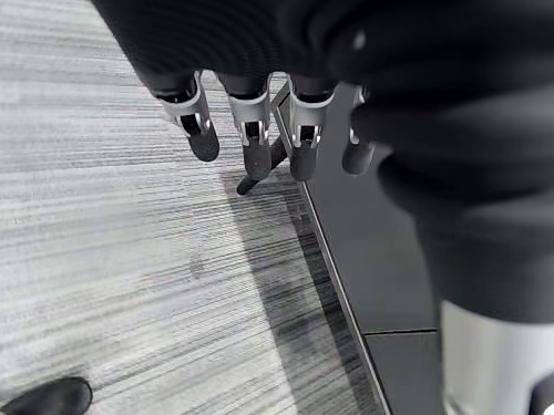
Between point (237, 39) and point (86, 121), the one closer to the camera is point (237, 39).
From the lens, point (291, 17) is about 0.069 m away.
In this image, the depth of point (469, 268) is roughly 0.069 m.
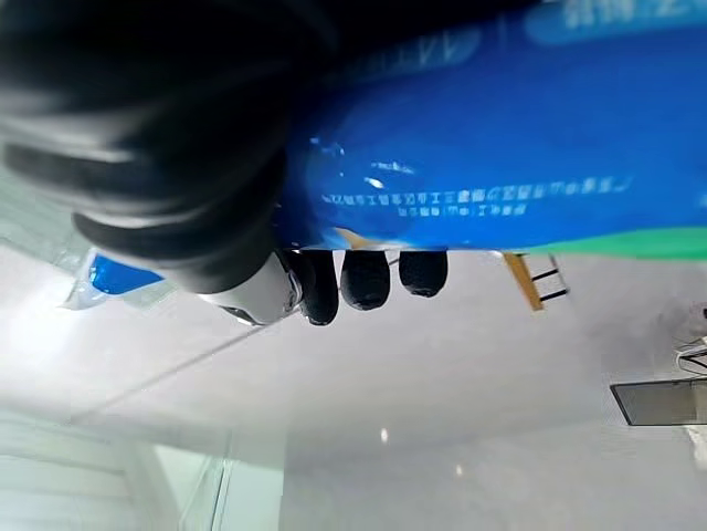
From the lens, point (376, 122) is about 0.079 m away.
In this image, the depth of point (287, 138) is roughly 0.084 m.
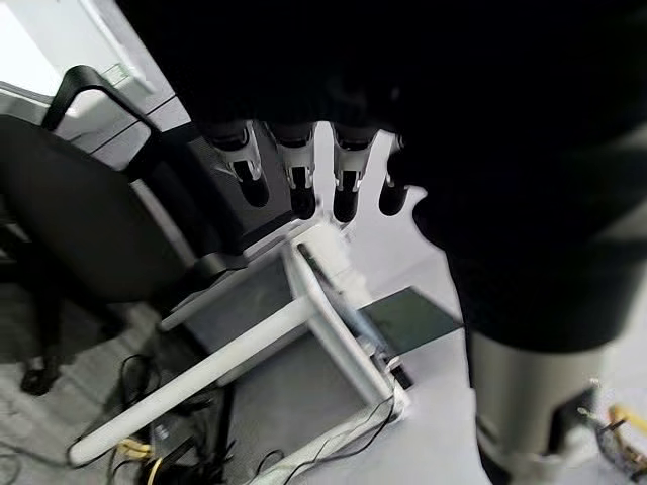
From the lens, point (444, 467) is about 0.674 m away.
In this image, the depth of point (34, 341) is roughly 0.722 m.
